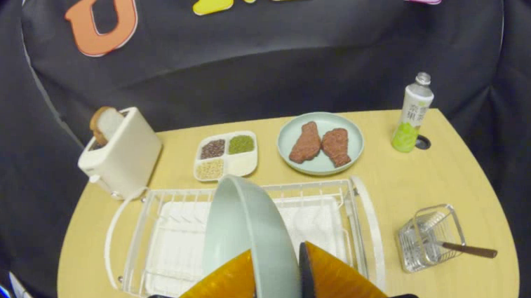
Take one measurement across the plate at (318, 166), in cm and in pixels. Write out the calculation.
Actual size ≈ 21.4 cm
Edges: (277, 144), (363, 144)
Size in pixels = 363 - 277 = 86 px
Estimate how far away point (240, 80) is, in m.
0.638
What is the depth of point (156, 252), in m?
0.370
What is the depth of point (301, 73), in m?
0.633
